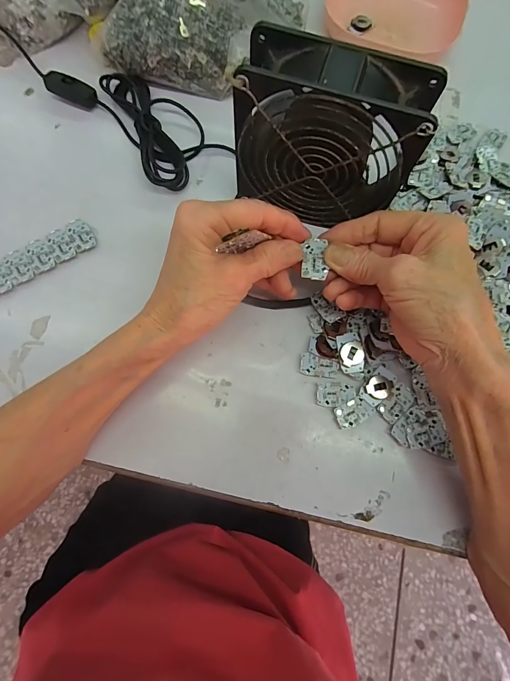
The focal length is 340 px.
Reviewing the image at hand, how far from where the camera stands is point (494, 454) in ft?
0.631

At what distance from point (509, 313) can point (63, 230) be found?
0.361 meters

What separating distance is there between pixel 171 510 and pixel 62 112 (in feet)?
1.551

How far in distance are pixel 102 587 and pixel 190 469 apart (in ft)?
0.679

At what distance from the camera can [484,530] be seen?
8.19 inches

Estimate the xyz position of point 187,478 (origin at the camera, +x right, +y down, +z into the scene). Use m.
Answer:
(-0.048, 0.098, 0.242)

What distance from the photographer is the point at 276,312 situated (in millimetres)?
269

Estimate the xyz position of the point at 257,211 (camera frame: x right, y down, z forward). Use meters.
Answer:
(0.002, -0.080, 0.205)

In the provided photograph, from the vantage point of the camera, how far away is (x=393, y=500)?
241 millimetres

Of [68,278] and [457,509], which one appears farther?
[68,278]

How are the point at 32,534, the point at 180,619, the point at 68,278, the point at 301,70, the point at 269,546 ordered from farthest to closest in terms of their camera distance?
1. the point at 32,534
2. the point at 269,546
3. the point at 180,619
4. the point at 68,278
5. the point at 301,70

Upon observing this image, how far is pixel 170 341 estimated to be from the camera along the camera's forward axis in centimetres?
21.1

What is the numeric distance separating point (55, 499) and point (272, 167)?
1.102 metres

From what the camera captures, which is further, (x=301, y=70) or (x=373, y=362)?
(x=373, y=362)

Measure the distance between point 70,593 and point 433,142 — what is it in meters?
0.564

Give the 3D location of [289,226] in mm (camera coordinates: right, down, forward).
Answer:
(23, -74, 217)

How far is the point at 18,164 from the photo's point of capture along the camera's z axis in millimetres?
299

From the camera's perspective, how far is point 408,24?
1.111 feet

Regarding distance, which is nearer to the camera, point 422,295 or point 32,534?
point 422,295

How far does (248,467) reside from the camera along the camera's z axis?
0.800ft

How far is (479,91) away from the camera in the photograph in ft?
1.088

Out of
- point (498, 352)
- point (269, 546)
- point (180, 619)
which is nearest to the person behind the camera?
point (498, 352)

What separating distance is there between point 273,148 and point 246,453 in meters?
0.214
